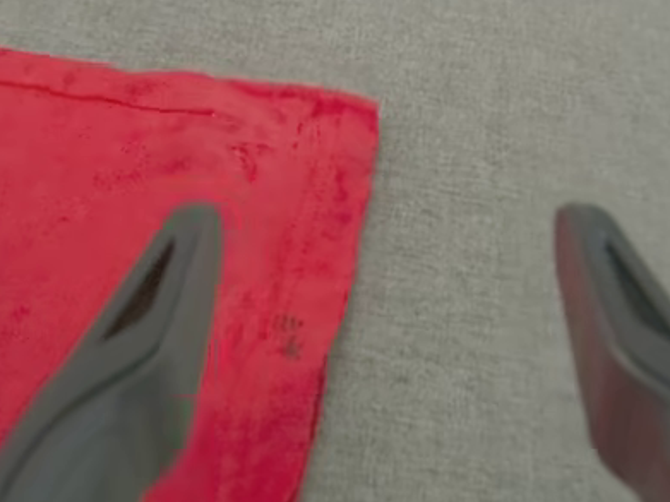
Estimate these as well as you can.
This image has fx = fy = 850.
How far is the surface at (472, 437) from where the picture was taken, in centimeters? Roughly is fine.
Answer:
Roughly 19 centimeters.
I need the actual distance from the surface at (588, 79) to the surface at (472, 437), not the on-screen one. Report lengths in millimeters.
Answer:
Roughly 132 millimeters.
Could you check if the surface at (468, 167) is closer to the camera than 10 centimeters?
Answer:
No.
